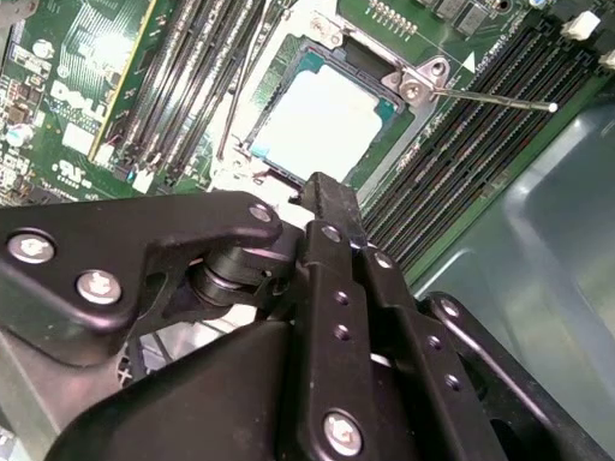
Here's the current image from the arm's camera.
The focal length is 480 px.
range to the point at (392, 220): 23.9 cm
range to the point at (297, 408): 6.6 cm
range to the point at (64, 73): 21.0 cm
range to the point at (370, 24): 19.5 cm
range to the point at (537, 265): 19.2 cm
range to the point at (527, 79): 20.1 cm
